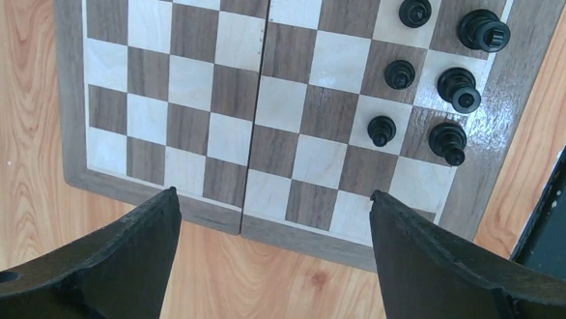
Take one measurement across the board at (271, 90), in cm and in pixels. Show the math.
Actual span ≈ 28.9 cm
Edge pixels: (61, 90), (528, 90)
Span in the image = 528 - 61 = 467 px
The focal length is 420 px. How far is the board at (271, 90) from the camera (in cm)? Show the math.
Depth = focal length × actual span / span in the image = 420 × 28.9 / 467 = 26.0 cm
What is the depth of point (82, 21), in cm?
26.6
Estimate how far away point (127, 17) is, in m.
0.256
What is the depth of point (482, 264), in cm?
8.4
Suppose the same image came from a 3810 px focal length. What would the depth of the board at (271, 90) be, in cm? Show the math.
Depth = focal length × actual span / span in the image = 3810 × 28.9 / 467 = 235.8 cm
